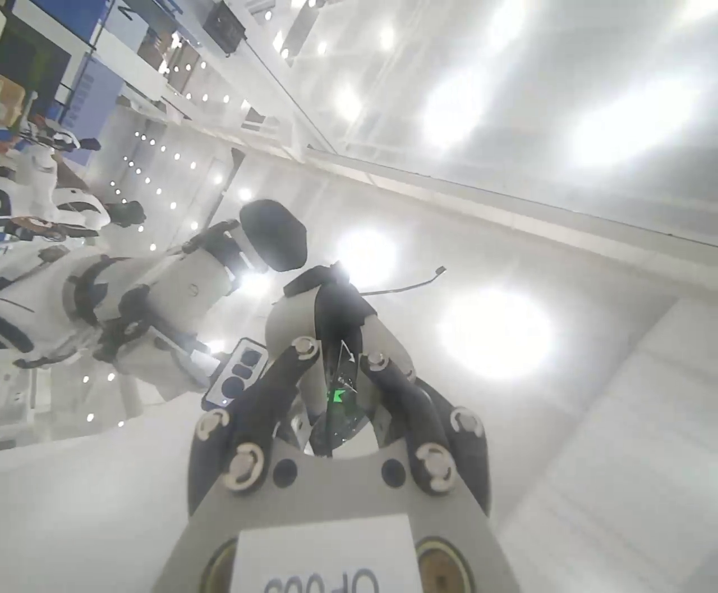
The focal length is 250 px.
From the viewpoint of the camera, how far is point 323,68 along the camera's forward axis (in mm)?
4977

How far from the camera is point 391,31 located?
4448mm

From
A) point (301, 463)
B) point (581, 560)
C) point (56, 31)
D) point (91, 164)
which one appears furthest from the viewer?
point (91, 164)

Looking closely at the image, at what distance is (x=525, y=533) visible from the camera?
3541mm

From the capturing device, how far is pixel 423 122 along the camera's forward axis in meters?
4.309

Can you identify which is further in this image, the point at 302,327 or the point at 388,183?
the point at 388,183

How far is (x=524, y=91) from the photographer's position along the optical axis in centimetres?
361.7

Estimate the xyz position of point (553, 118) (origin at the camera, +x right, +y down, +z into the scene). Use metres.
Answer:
(2.882, -2.424, 3.461)

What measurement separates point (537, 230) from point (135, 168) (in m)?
7.753

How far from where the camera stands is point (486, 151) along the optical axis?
3.888 metres

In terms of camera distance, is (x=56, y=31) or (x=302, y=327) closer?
(x=302, y=327)

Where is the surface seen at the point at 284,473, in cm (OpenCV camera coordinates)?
(-1.5, 4.5, 6.4)

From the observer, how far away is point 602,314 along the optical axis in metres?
3.575

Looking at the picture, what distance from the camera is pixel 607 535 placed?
294.9cm

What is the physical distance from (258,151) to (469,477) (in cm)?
659.7

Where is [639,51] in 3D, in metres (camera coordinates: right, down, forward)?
(3.490, -2.876, 2.971)

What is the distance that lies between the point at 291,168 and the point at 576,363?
243.59 inches

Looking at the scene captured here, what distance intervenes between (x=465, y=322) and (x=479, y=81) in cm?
380.7

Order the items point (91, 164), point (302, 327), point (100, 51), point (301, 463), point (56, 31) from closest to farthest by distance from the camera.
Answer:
point (301, 463) < point (302, 327) < point (56, 31) < point (100, 51) < point (91, 164)

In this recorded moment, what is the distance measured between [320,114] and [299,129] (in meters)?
0.519

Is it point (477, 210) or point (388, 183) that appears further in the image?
point (388, 183)

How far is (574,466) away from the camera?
11.484 feet

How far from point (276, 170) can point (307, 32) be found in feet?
8.505
